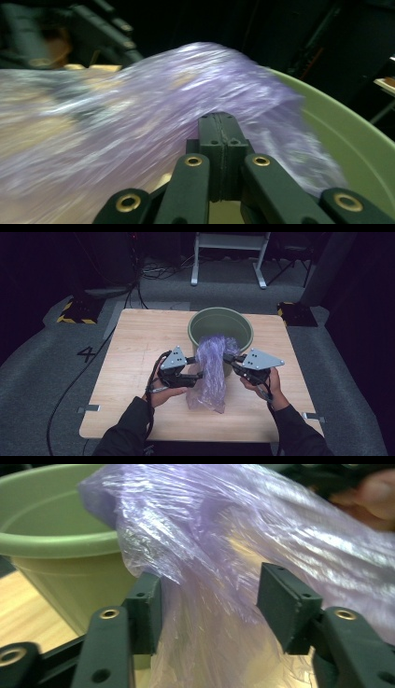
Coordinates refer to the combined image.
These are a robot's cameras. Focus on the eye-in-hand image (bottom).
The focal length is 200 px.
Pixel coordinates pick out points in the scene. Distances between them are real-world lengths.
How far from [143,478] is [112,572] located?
0.214 feet

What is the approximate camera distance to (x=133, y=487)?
4.99 inches

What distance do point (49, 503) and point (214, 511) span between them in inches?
8.61

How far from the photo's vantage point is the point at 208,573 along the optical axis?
0.355 ft

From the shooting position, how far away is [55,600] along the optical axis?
0.16 meters

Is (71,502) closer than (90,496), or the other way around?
(90,496)

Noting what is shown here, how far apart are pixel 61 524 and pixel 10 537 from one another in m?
0.16

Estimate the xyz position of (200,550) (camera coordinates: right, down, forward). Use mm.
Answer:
(2, -14, 111)

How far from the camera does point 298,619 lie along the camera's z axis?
0.08 meters

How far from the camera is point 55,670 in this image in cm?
6.3

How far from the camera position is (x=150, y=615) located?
7.8 centimetres

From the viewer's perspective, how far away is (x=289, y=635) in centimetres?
7.9

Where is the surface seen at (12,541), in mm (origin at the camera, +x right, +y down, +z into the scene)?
(-99, -18, 107)

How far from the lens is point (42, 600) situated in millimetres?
337

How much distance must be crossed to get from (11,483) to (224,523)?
22.0cm

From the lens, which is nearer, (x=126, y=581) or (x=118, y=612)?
(x=118, y=612)

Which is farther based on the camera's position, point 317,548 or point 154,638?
point 317,548

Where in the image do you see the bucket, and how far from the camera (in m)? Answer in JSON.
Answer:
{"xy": [56, 543], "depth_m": 0.106}
